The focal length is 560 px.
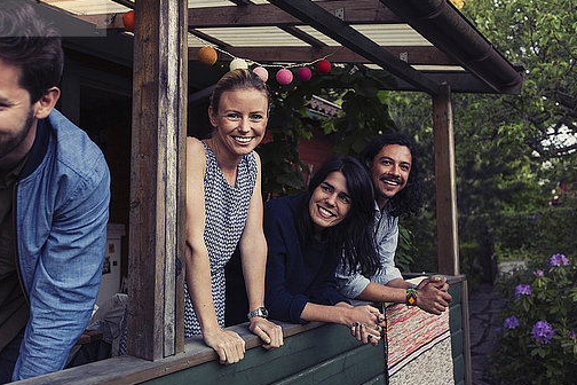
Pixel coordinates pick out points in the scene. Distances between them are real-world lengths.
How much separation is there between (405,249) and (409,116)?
18.7ft

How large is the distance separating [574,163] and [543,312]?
11.8 feet

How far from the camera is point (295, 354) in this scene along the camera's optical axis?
7.80ft

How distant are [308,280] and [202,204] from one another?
83 cm

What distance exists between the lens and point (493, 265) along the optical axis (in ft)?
35.6

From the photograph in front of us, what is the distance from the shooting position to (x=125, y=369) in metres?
1.62

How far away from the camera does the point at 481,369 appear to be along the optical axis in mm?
6772

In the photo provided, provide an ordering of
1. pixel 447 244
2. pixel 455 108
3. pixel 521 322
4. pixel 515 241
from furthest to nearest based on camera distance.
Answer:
1. pixel 515 241
2. pixel 455 108
3. pixel 521 322
4. pixel 447 244

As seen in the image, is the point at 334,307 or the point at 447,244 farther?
the point at 447,244

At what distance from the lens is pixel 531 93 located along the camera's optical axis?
7739mm

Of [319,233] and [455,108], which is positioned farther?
[455,108]

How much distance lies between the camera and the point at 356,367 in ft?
9.51

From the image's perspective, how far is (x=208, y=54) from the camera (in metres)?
3.20

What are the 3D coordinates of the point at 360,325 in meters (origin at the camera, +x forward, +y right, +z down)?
(2.31, 0.29, 0.54)

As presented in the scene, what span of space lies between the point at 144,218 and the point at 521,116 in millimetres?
7648

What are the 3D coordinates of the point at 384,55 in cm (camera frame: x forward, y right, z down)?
(384, 65, -93)

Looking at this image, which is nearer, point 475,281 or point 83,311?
point 83,311

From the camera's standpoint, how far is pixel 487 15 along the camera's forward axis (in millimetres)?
8862

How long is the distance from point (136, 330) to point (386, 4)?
6.20 ft

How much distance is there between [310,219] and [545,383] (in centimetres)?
460

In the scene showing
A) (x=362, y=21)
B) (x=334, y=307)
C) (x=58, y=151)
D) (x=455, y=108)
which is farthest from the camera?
(x=455, y=108)

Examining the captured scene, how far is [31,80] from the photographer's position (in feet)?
4.57

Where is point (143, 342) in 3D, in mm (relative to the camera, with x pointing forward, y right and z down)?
(1729, -445, 458)
